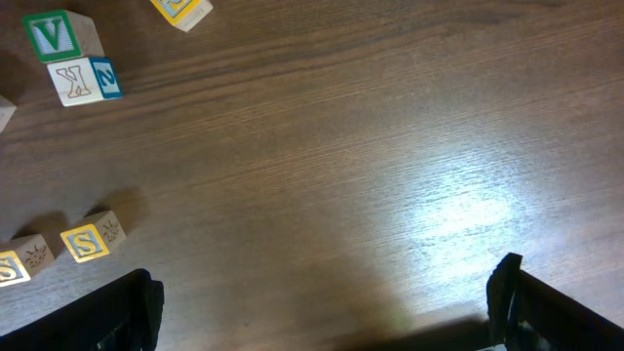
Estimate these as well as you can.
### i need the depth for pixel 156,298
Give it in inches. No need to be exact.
Depth: 4 inches.

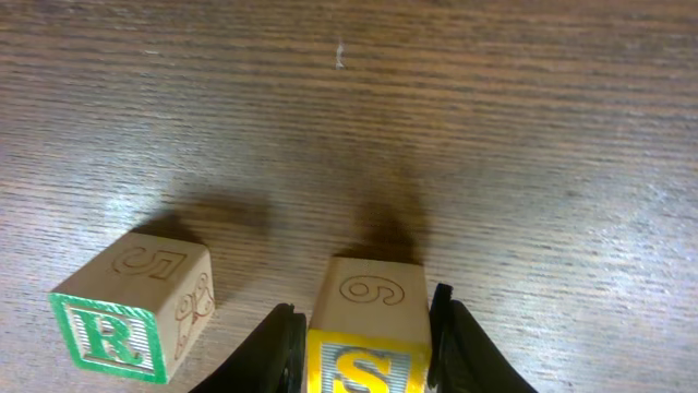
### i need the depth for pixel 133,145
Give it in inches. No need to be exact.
Depth: 4 inches.

